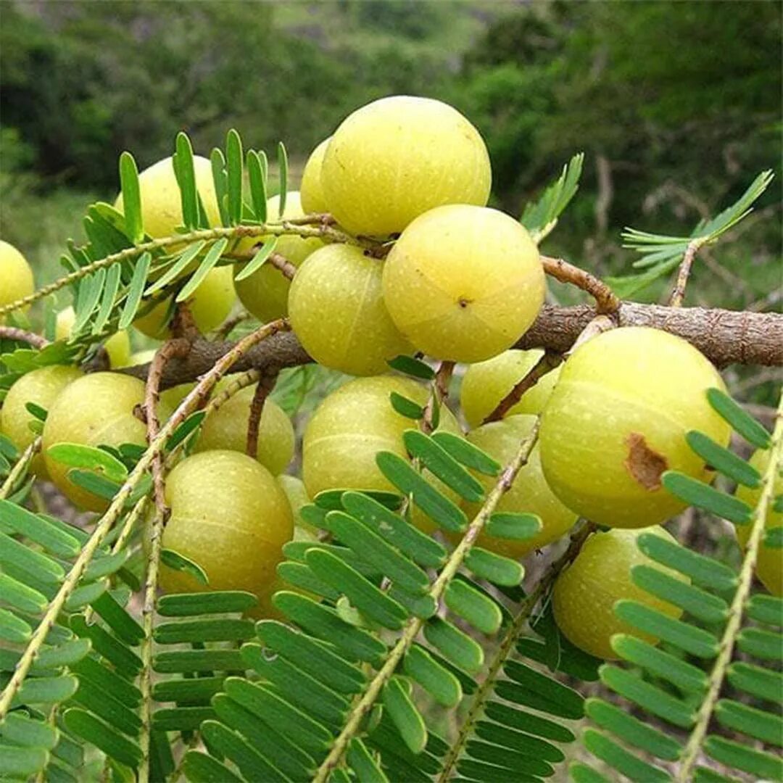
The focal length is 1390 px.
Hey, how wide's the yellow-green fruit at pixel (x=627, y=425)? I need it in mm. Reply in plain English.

28 mm

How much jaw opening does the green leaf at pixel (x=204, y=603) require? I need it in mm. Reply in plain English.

Probably around 3 mm.

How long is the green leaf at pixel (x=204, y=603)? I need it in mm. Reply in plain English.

Best guess, 16 mm.

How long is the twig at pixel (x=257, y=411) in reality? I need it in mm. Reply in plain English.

It measures roughly 16 mm.

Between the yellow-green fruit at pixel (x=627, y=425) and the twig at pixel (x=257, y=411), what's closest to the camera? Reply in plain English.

Going with the yellow-green fruit.

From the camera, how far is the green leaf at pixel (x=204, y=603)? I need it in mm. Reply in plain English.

The green leaf at pixel (x=204, y=603) sits about 223 mm away.

